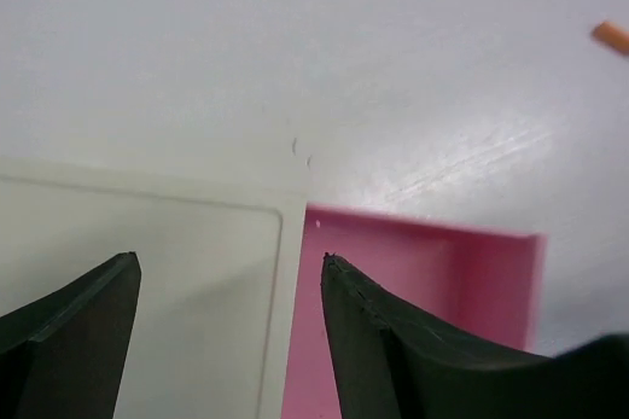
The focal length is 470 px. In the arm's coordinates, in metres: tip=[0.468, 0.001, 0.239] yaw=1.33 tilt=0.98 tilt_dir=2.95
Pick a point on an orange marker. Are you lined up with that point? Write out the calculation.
Orange marker: at (606, 36)
Going straight down, the gripper lands at: (245, 260)
Gap right in the image ≈ 0.274 m
Gap up in the image ≈ 0.170 m
Image right, in the arm's axes = (cos(yaw), sin(yaw)) = (cos(1.33), sin(1.33)) = (0.238, 0.971)
Image up, in the arm's axes = (-sin(yaw), cos(yaw)) = (-0.971, 0.238)
Move = gap right × image right + gap up × image up = 0.274 × (0.238, 0.971) + 0.170 × (-0.971, 0.238) = (-0.100, 0.307) m
Goal = tip + move = (0.468, 0.001) + (-0.100, 0.307) = (0.368, 0.308) m
Length of the move = √((-0.100)² + 0.307²) = 0.323 m
Lined up (within 0.02 m)? 0.323 ≥ 0.02, so no
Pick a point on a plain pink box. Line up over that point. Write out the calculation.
Plain pink box: at (472, 277)
Going straight down, the gripper lands at: (245, 260)
Gap right in the image ≈ 0.128 m
Gap up in the image ≈ -0.012 m
Image right, in the arm's axes = (cos(yaw), sin(yaw)) = (cos(1.33), sin(1.33)) = (0.238, 0.971)
Image up, in the arm's axes = (-sin(yaw), cos(yaw)) = (-0.971, 0.238)
Move = gap right × image right + gap up × image up = 0.128 × (0.238, 0.971) + (-0.012) × (-0.971, 0.238) = (0.042, 0.121) m
Goal = tip + move = (0.468, 0.001) + (0.042, 0.121) = (0.510, 0.122) m
Length of the move = √(0.042² + 0.121²) = 0.128 m
Already lined up (within 0.02 m)? 0.128 ≥ 0.02, so no
